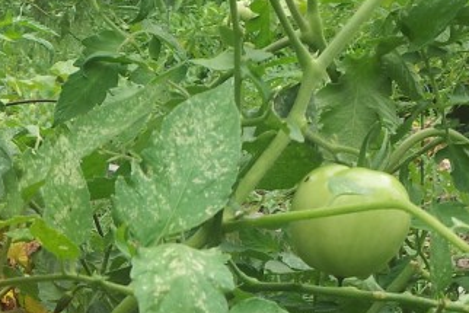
How broad is the green unripe tomato @ column 348, row 220, in centimetres?
about 5.4cm
How far does the leaf with spots @ column 182, row 168 lie from the point of view of this shot, in centimetres?
about 54.5cm
